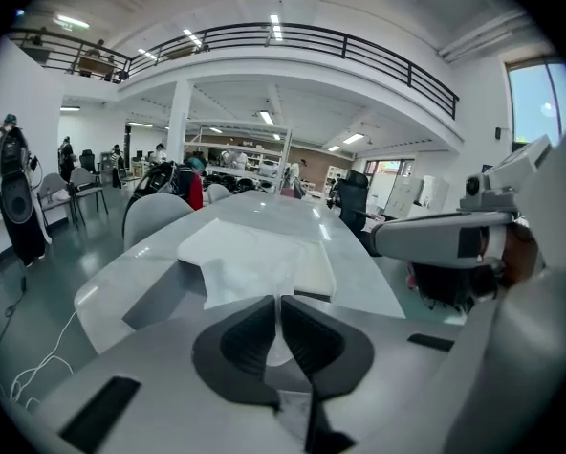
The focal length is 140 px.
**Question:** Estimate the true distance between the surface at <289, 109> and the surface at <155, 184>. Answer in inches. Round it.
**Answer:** Approximately 147 inches.

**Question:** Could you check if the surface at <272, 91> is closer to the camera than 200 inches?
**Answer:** Yes.

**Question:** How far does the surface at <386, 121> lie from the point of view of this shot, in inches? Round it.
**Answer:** Approximately 95 inches.

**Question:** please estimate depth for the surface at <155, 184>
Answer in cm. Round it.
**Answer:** Approximately 99 centimetres.

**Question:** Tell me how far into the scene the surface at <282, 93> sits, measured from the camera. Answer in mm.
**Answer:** Approximately 2450 millimetres.

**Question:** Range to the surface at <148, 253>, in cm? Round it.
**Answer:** Approximately 25 centimetres.

